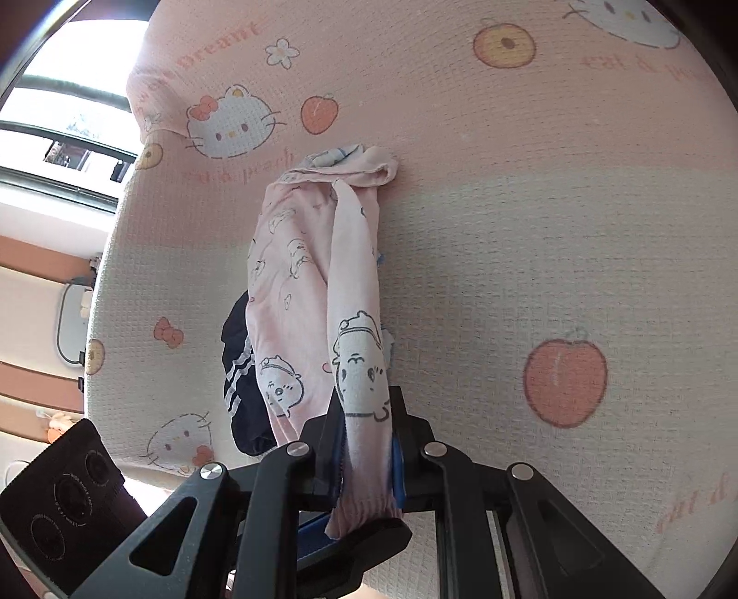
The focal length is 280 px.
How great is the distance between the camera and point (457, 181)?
0.207m

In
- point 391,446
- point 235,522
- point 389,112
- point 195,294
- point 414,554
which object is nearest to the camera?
point 235,522

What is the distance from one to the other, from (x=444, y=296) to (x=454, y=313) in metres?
0.015

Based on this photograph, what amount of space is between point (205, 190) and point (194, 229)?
2.63 inches

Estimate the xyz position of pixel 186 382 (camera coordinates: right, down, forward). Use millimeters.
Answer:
(-235, 79, 309)

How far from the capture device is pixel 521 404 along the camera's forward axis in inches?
6.27

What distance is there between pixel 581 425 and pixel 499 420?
0.056 m

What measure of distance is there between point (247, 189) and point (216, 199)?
5.4cm

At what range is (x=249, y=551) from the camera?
4.0 cm

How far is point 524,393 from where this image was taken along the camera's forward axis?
160 millimetres

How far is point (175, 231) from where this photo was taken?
327mm

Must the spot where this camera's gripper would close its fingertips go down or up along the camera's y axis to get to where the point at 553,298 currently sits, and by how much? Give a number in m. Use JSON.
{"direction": "up", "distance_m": 0.050}

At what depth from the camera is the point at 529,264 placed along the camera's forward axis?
167mm

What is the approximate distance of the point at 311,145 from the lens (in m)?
0.308

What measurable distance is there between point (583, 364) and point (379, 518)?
0.146 m

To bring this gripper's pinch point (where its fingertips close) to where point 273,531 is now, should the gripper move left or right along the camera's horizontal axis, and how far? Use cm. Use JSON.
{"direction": "left", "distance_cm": 2.1}

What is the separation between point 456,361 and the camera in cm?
18.8

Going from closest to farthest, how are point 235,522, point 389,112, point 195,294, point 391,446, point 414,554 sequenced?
point 235,522, point 391,446, point 414,554, point 389,112, point 195,294

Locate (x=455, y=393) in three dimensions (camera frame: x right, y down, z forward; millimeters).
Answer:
(59, 50, 186)

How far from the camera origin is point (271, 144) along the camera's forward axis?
1.066ft

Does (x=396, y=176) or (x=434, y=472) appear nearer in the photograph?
(x=434, y=472)

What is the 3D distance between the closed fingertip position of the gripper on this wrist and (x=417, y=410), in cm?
8.2

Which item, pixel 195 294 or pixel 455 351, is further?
pixel 195 294

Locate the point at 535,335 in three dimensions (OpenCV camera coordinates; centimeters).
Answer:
(10.4, 0.9, 16.1)

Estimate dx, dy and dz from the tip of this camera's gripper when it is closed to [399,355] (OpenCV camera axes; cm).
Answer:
(2.1, -1.1, 8.2)

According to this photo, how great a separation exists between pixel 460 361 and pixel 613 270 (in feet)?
0.408

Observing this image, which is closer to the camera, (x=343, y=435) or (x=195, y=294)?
(x=343, y=435)
